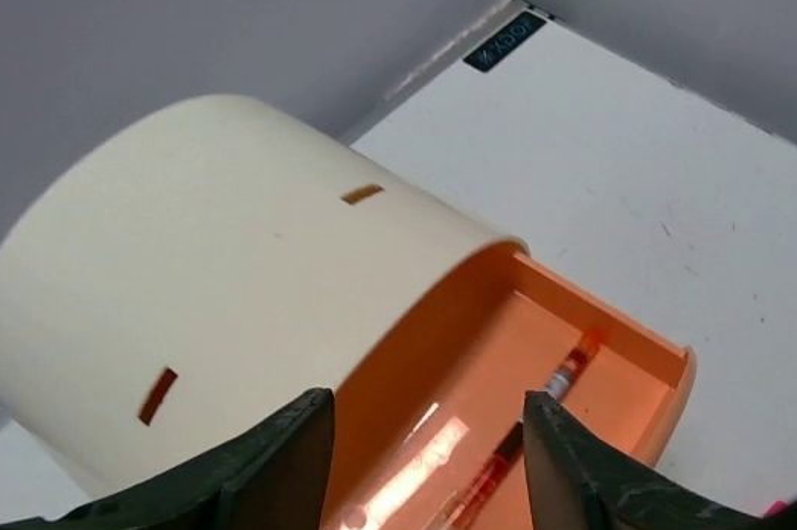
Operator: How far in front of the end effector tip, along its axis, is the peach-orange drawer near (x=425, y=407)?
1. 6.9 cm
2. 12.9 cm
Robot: 1
